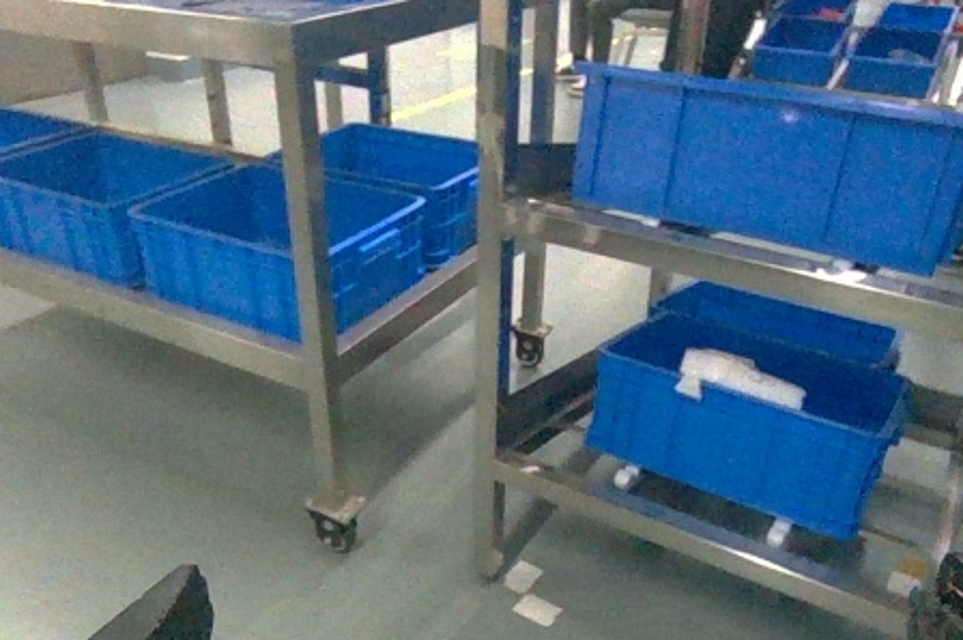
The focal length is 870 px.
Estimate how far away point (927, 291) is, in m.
0.92
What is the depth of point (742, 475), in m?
1.25
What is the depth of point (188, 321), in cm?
147.1
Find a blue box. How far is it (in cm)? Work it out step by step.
Location: (809, 467)
Opposite edges: (601, 360), (882, 462)
Size in pixels = √((882 − 601)² + (462 − 360)²) = 299 px
Actual size ≈ 40.9 cm
Depth = focal length × actual size / size in pixels = 870 × 40.9 / 299 = 119.0 cm
